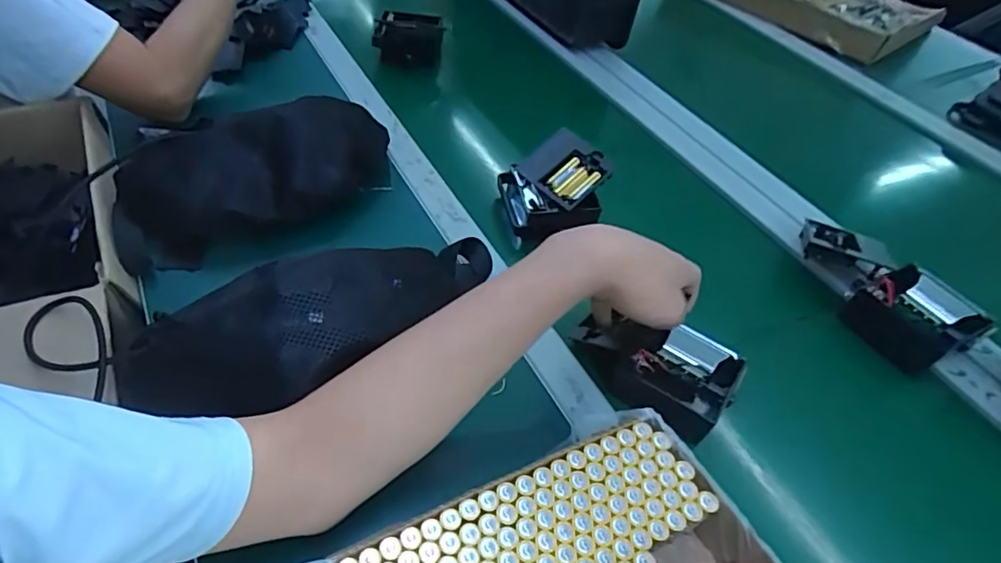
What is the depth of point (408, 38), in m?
0.83
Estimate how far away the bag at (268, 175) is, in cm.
59.8
